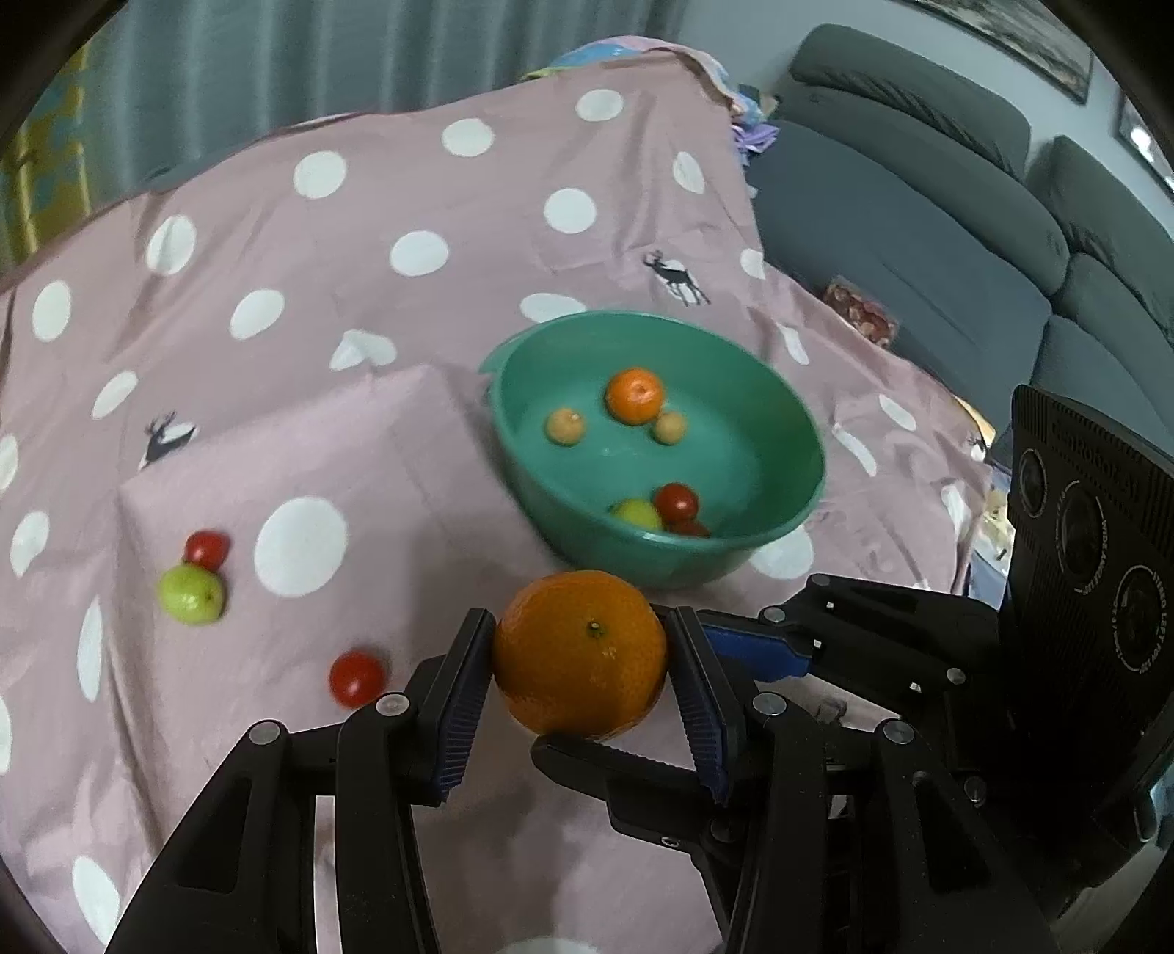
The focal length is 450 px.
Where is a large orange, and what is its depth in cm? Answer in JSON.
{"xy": [580, 654], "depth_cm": 9.6}
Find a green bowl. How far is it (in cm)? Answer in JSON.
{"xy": [660, 566], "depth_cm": 22.0}
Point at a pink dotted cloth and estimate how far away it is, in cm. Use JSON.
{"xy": [411, 470], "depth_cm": 27.5}
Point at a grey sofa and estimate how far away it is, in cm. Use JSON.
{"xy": [917, 243], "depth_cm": 51.3}
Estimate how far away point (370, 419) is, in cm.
29.4
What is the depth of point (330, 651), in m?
0.21
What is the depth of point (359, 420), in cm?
29.1
